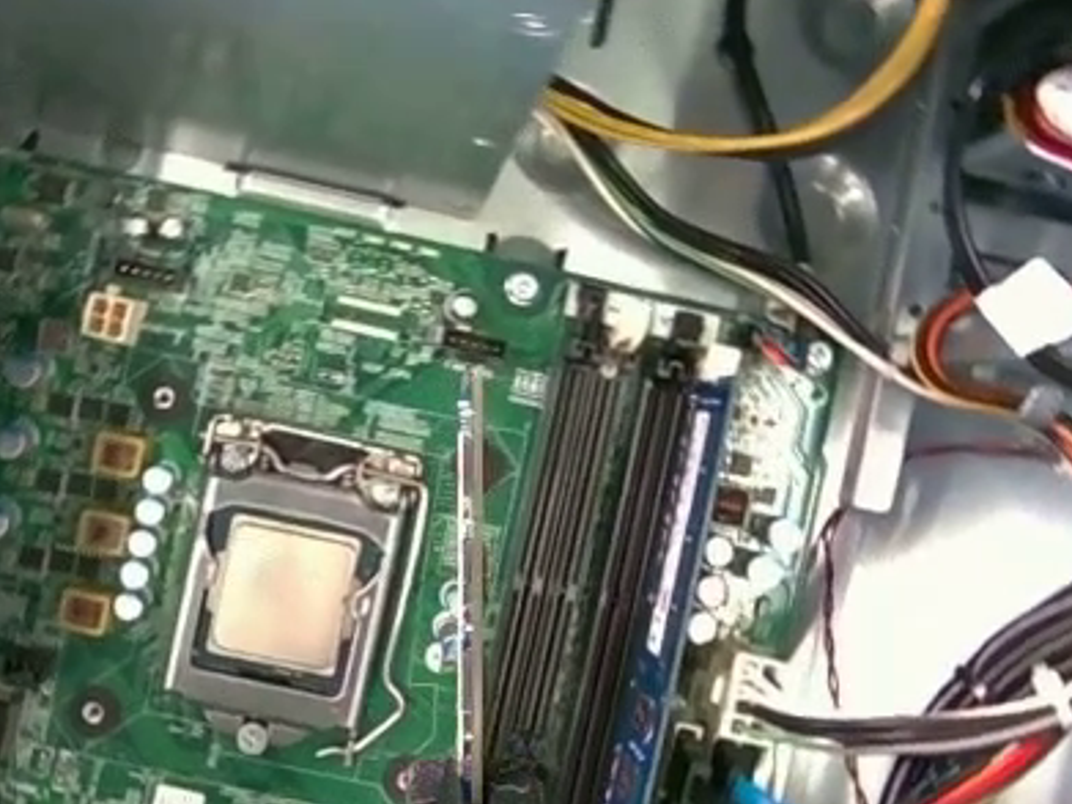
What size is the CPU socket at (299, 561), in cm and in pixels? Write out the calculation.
Physical size ≈ 6.9 cm
Edges: (268, 730), (323, 436)
Size in pixels = √((323 - 268)² + (730 - 436)²) = 299 px
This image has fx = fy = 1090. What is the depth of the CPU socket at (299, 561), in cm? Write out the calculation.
Depth = focal length · physical size / size in pixels = 1090 · 6.9 / 299 = 25.2 cm
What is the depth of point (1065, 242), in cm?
26.8
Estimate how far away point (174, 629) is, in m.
0.25
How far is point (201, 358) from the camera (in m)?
0.26
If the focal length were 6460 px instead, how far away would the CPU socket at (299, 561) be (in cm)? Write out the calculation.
Depth = focal length · physical size / size in pixels = 6460 · 6.9 / 299 = 149.1 cm
